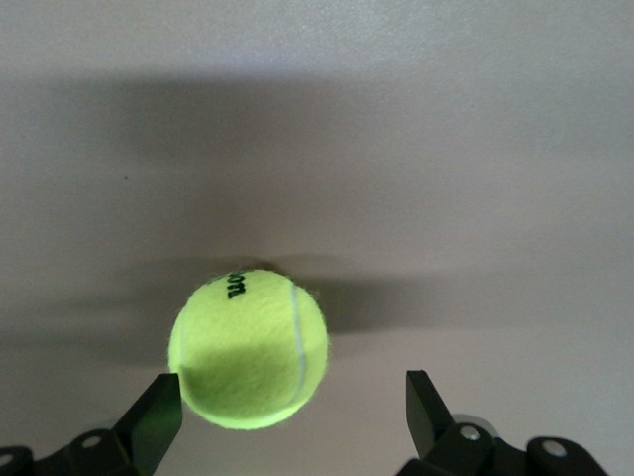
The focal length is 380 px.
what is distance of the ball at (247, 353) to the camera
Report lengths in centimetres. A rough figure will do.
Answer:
approx. 14 cm
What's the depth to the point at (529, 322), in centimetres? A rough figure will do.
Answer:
approx. 22 cm
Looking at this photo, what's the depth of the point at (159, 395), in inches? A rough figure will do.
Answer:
approx. 5 in
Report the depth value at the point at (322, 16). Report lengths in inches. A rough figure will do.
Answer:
approx. 6 in
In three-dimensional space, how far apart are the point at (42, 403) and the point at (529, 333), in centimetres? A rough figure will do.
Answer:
approx. 28 cm
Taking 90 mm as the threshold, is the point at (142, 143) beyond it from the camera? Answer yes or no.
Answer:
yes
